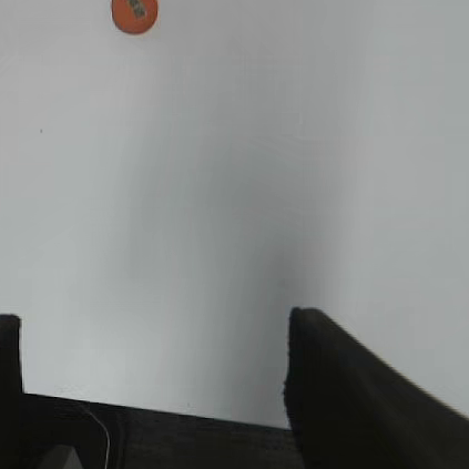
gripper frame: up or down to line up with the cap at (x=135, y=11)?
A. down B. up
B.
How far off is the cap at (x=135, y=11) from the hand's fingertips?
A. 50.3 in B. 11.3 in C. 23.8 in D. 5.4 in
B.
